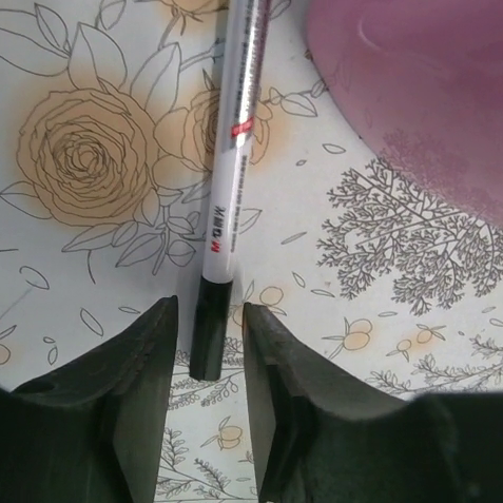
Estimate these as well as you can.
How long is a straight line from the fingertips to the marker at <234, 159> in centimetres? No need to be exact.

5 centimetres.

